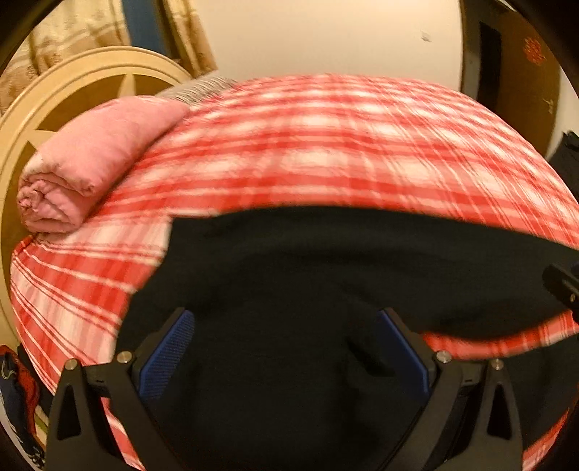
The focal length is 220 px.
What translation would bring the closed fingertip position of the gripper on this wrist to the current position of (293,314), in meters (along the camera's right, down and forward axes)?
(0.008, 0.015, 0.029)

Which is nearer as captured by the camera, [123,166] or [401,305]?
[401,305]

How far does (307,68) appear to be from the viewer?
1.384m

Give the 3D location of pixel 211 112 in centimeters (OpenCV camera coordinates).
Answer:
(-22.7, -42.7, 58.4)

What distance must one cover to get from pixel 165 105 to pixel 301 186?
0.586m

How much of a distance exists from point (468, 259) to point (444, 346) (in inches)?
3.73

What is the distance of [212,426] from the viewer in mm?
110

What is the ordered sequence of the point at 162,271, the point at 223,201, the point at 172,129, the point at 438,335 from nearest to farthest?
the point at 438,335 < the point at 162,271 < the point at 223,201 < the point at 172,129

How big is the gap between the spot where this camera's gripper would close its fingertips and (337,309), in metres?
0.050

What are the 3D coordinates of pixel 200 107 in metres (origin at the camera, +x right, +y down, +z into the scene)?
(-0.317, -0.535, 0.683)

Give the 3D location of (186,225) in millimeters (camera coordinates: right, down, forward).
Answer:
(-112, -25, 239)

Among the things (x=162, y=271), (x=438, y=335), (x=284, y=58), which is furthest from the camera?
(x=284, y=58)

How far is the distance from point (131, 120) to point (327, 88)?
65.3 centimetres

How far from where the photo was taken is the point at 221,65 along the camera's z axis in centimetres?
129.1

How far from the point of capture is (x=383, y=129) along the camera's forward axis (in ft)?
1.204

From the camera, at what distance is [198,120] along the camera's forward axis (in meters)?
0.552

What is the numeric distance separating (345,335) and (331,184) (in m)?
0.177

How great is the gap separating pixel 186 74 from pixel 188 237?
1.598 meters

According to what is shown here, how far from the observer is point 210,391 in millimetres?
129

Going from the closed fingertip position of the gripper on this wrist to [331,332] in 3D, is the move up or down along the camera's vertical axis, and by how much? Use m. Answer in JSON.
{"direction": "down", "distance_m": 0.026}

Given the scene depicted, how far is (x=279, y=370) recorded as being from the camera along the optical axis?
0.447 feet

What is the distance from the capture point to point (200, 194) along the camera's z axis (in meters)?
0.281

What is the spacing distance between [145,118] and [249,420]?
0.658m

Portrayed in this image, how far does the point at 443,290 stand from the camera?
0.148 m

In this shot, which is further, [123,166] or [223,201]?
[123,166]

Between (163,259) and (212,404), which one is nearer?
(212,404)

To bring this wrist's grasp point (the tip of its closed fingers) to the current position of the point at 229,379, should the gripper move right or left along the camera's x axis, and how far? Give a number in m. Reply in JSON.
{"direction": "left", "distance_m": 0.038}
